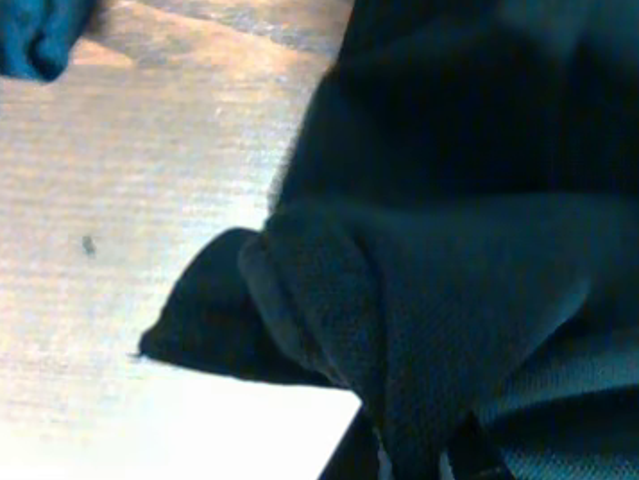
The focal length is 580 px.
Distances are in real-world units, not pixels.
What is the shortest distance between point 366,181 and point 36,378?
0.478 feet

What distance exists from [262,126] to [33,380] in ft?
0.422

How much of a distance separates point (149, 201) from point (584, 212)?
0.479 feet

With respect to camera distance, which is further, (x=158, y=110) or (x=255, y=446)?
(x=255, y=446)

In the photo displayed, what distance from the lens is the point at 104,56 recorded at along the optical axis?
0.659 feet

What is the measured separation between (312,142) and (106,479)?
0.154 metres

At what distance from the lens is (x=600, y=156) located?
17.9cm

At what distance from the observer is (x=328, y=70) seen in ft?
0.623

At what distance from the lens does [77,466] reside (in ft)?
0.790

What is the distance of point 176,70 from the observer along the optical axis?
19.8 centimetres

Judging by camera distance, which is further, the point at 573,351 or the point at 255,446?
the point at 255,446

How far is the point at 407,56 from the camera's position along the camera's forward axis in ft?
0.593

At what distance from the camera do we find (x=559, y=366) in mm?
150

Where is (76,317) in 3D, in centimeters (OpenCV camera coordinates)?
(-8.5, 2.8, 22.6)

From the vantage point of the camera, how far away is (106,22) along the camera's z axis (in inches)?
7.80

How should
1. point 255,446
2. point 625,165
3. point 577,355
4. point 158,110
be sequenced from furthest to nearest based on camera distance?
point 255,446
point 158,110
point 625,165
point 577,355

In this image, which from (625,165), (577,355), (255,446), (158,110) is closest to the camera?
(577,355)

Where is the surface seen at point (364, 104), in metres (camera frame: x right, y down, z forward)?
(0.015, -0.043, 0.185)

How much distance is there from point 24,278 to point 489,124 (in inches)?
6.74

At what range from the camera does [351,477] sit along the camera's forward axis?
67 mm

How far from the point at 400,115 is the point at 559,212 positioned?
59 millimetres

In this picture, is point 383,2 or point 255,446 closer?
point 383,2

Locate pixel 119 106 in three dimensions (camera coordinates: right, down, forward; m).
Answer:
(-0.065, -0.045, 0.204)
